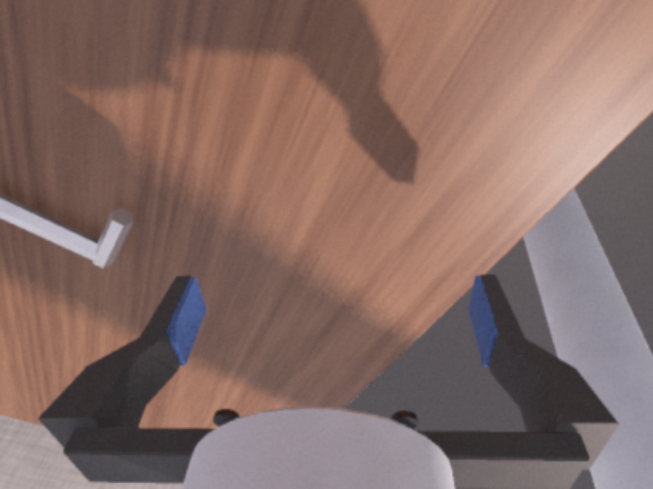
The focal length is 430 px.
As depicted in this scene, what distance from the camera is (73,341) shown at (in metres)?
0.259

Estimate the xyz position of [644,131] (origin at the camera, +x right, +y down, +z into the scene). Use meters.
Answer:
(0.815, -0.288, 1.058)

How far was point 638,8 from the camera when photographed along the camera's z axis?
0.335 ft

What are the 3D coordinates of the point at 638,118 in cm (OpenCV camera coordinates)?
(9.1, -3.7, 12.1)

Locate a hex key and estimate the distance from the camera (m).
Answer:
(14, 207), 0.179 m

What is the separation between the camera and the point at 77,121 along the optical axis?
0.494 ft

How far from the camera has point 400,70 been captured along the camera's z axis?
122 mm

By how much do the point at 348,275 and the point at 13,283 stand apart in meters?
0.168

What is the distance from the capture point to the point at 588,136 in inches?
5.01

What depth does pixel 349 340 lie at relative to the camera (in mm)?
221

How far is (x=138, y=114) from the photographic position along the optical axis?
0.477 feet

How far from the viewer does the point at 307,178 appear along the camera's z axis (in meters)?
0.154
